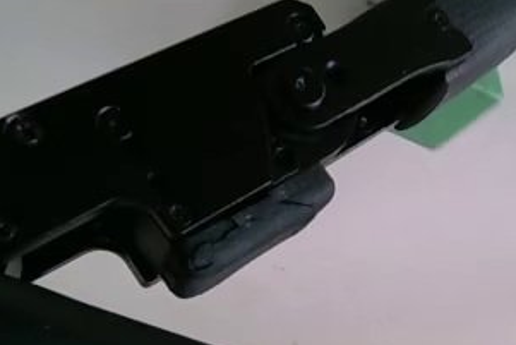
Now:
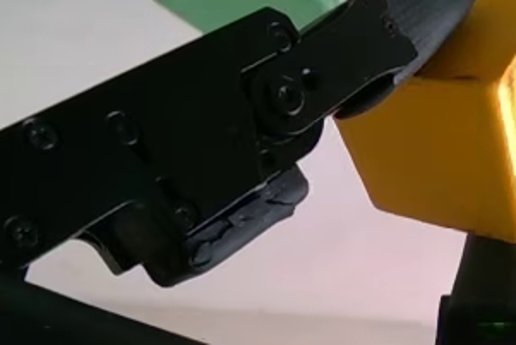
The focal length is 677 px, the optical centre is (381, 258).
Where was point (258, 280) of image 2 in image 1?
[460, 342]
